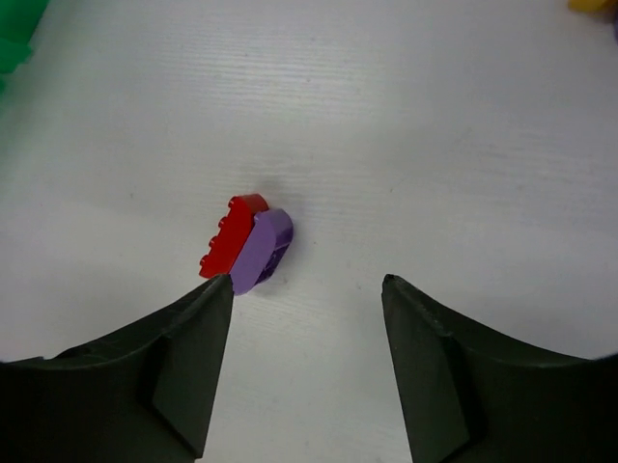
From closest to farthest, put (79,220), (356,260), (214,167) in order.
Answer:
(356,260) → (214,167) → (79,220)

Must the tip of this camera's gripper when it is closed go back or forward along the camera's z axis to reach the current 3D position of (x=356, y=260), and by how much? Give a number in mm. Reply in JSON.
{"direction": "forward", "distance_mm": 109}

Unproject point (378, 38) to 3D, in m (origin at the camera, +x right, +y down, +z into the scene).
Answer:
(0.045, -0.119, 0.234)

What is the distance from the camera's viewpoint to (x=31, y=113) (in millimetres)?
327

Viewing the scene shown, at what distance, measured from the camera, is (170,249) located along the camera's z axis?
0.302m

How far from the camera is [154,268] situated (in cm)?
31.0

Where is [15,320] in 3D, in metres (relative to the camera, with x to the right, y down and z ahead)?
(-0.284, 0.089, 0.369)

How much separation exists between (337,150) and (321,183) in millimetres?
24

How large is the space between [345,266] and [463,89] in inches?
5.23

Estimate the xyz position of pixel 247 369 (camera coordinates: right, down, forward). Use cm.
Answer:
(-4.5, 10.9, 29.6)

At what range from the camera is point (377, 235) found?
0.252m

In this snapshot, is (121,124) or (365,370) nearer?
(365,370)

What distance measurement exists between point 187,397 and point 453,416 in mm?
65

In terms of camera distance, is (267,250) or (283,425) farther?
(283,425)

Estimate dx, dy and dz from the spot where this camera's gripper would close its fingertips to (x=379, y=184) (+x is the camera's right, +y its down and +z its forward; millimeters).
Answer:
(47, -50, 98)

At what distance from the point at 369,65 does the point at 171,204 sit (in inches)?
6.98

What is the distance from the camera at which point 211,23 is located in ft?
0.871

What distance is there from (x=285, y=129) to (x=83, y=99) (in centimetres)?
17.8

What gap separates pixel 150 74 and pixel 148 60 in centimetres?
1.1

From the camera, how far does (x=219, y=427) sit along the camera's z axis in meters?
0.313

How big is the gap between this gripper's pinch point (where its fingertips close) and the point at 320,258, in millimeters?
117

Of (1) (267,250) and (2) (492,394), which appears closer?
(2) (492,394)

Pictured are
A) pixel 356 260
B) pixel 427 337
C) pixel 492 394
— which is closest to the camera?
pixel 492 394

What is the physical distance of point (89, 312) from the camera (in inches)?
13.32

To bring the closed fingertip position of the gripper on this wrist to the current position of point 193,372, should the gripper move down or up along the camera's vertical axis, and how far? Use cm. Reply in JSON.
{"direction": "down", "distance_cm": 1.9}

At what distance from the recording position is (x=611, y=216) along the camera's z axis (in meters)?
0.211

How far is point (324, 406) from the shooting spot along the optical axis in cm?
28.1
